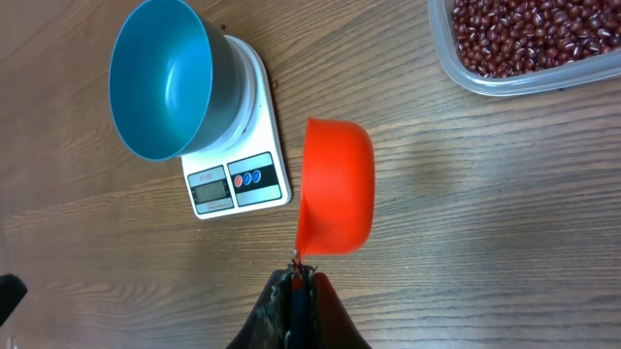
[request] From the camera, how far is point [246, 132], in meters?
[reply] 0.37 meters
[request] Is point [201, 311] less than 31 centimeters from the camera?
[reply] no
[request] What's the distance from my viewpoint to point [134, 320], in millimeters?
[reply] 527 millimeters
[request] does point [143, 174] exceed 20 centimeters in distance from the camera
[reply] yes
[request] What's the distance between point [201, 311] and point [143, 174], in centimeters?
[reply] 23 centimeters
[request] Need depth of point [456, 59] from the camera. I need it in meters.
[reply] 0.22 meters
